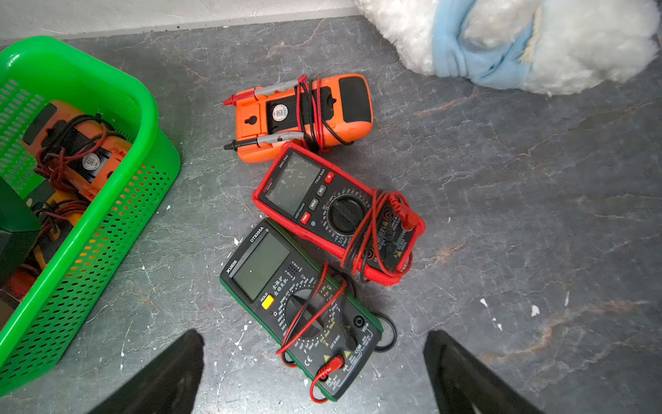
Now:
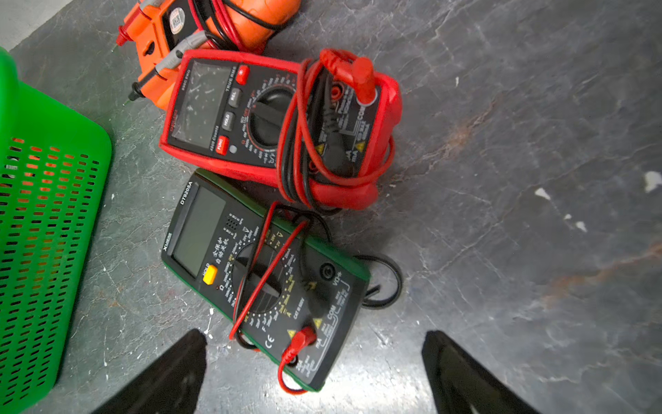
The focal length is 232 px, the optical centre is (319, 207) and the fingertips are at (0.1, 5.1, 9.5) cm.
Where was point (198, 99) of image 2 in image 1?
[290, 178]
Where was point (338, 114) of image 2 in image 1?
[388, 229]
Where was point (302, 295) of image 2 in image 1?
[339, 333]
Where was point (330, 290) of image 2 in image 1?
[359, 334]
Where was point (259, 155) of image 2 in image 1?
[332, 235]
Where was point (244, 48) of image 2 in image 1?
[323, 149]
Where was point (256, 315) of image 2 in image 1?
[301, 340]
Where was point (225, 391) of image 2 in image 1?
[244, 396]
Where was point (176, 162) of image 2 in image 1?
[239, 201]
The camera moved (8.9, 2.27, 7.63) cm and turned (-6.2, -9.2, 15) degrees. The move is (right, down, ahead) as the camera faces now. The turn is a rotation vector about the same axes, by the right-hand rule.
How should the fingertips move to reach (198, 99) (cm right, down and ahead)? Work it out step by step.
Match in image 1: (290, 178)
Lens distortion: small
Corrected for the turn = (290, 178) rotated by (6.2, 9.2, -15) degrees = (317, 156)
Disparity in x = 317 − 198 = 119 px
Pixels from centre = 317 − 319 = -2 px
Depth = (focal length × move right − pixels from centre × move ahead) ÷ disparity = (232 × 8.9 − (-2) × 7.63) ÷ 119 = (2064.8 − (-15.26)) ÷ 119 = 2080.06 ÷ 119 = 17.5 cm
Right of the camera ≈ -9.1 cm
Down from the camera ≈ -7.6 cm
From the fingertips = (right, down, depth) − fingertips = (-9.1, -7.6, 17.5) − (0.1, 5.1, 9.5) = (-9.2, -12.7, 8.0) cm
Between the fingers? no
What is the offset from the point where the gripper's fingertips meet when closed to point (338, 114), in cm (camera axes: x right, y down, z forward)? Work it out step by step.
Match in image 1: (388, 229)
Lens distortion: small
Corrected for the turn = (388, 229) rotated by (6.2, 9.2, -15) degrees = (431, 180)
Disparity in x = 431 − 338 = 93 px
Pixels from centre = 431 − 319 = 112 px
Depth = (focal length × move right − pixels from centre × move ahead) ÷ disparity = (232 × 8.9 − 112 × 7.63) ÷ 93 = (2064.8 − 854.56) ÷ 93 = 1210.24 ÷ 93 = 13.0 cm
Right of the camera ≈ 1.1 cm
Down from the camera ≈ -4.8 cm
From the fingertips = (right, down, depth) − fingertips = (1.1, -4.8, 13.0) − (0.1, 5.1, 9.5) = (1.0, -9.9, 3.5) cm
Between the fingers? no
